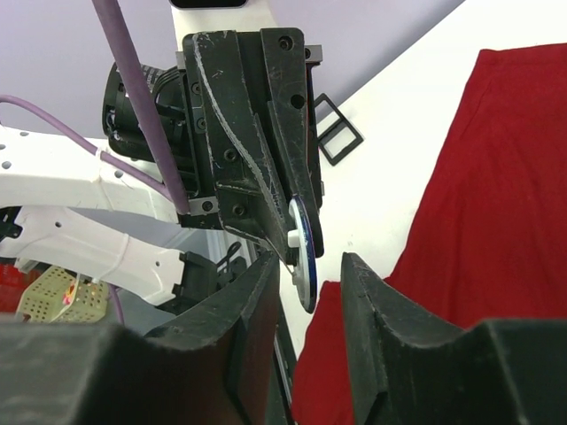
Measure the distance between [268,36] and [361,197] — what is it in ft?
1.361

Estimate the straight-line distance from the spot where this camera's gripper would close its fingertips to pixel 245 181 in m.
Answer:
0.074

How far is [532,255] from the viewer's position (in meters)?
0.382

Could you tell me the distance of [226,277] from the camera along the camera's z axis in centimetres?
67.7

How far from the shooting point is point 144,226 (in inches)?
32.88

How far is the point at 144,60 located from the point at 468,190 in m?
0.519

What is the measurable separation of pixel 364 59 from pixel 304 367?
537 mm

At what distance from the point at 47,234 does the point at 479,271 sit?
18.22 inches

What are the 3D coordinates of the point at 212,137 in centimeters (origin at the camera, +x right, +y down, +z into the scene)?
(-3.7, -3.9, 20.5)

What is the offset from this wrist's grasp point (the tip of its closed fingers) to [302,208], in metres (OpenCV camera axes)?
(-0.002, -0.020, 0.004)

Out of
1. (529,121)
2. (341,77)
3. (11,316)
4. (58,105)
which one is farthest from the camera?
(11,316)

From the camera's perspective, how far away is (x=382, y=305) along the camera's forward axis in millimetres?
89

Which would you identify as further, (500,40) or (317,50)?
(500,40)

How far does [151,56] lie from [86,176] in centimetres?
35.9

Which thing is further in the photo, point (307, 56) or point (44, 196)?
point (44, 196)

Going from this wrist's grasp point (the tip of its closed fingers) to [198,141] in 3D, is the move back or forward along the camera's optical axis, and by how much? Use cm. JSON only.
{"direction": "forward", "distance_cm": 7.0}

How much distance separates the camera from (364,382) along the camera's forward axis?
75mm

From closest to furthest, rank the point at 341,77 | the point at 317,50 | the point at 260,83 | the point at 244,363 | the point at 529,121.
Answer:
the point at 244,363 → the point at 260,83 → the point at 317,50 → the point at 529,121 → the point at 341,77

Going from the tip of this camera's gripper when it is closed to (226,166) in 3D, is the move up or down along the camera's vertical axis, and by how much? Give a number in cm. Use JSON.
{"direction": "up", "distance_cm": 4.3}

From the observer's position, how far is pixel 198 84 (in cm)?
20.3

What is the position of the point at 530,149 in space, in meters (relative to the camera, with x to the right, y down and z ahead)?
(0.296, -0.076, 0.434)

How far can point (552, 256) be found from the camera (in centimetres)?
36.8

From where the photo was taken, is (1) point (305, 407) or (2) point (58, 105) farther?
(2) point (58, 105)

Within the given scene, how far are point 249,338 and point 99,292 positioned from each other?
3.180 ft

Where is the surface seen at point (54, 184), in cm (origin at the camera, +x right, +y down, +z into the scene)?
(-19.0, -2.3, 33.6)

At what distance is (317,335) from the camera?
50.9 cm

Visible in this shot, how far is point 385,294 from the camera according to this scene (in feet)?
0.315
